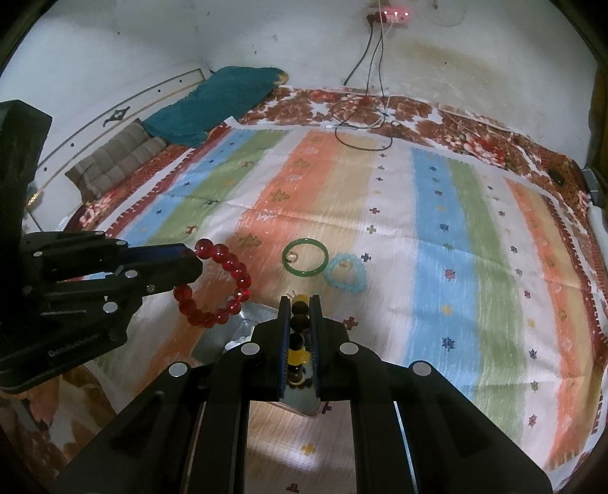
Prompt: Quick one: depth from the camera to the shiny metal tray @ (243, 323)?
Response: approximately 10.5 inches

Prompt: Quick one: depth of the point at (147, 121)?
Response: approximately 27.4 inches

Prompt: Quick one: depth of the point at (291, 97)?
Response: approximately 33.5 inches

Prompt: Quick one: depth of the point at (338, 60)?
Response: approximately 29.7 inches

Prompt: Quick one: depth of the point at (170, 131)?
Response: approximately 27.3 inches

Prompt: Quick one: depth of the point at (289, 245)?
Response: approximately 14.9 inches

